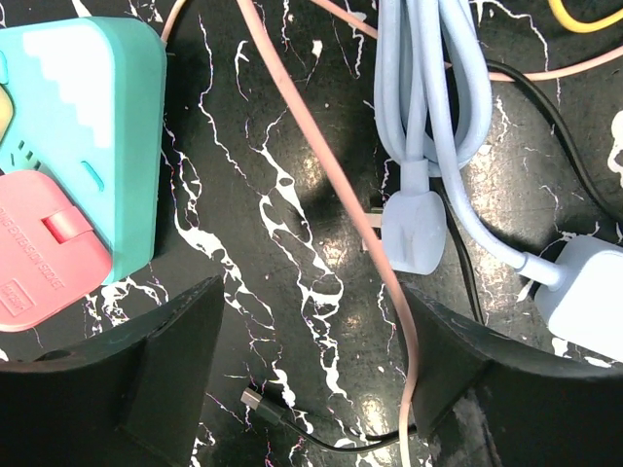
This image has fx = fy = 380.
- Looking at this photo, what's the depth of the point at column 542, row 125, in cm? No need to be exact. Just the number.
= 16
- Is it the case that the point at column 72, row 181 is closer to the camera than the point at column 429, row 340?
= no
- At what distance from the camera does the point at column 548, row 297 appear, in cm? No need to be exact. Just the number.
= 17
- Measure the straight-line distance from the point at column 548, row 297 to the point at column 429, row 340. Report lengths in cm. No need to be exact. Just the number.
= 10
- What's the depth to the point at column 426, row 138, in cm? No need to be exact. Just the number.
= 16
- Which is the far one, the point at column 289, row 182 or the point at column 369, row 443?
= point at column 369, row 443
